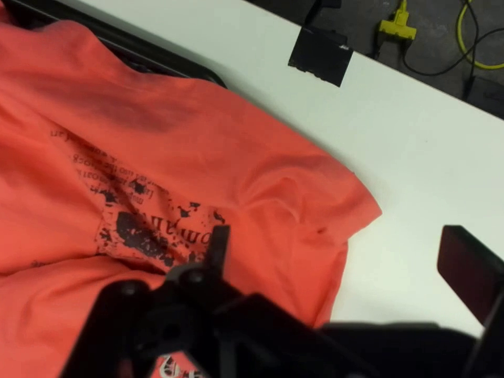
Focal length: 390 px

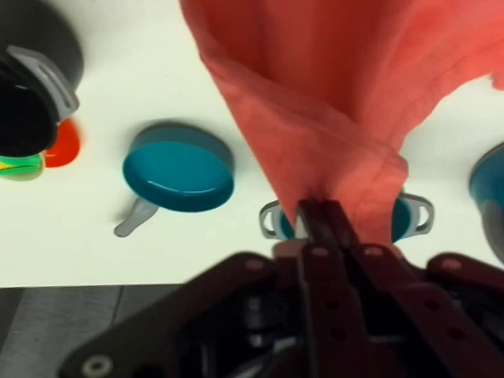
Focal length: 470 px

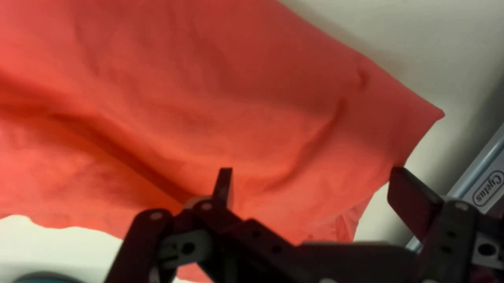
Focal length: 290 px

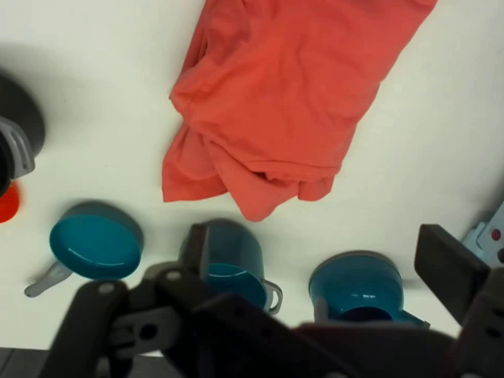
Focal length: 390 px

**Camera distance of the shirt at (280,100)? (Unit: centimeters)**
35.7

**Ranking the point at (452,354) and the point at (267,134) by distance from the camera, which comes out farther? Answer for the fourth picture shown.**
point at (267,134)

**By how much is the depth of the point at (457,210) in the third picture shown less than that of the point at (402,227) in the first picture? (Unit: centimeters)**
23.4

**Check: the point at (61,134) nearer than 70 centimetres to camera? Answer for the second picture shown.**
Yes

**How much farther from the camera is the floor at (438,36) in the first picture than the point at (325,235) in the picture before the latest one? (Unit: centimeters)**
81.2

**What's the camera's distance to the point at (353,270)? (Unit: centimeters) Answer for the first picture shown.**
34.9

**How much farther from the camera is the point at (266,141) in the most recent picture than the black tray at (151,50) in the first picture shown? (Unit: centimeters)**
7.1

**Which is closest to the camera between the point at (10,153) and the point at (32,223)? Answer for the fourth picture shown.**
point at (10,153)

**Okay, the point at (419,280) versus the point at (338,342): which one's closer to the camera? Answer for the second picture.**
point at (338,342)

